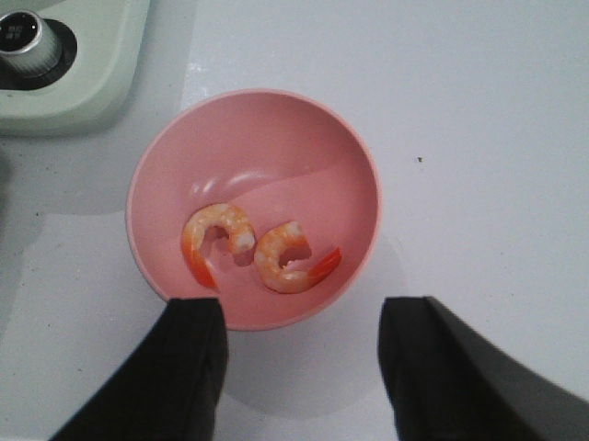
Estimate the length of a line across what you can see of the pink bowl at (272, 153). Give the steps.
Actual span ≈ 13.1 cm
Opposite edges: (142, 157), (367, 257)
Span in the image = sqrt((367 - 142)^2 + (257 - 157)^2) = 246 px
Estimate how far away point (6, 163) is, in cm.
31.4
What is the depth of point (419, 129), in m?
0.306
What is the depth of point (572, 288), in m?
0.268
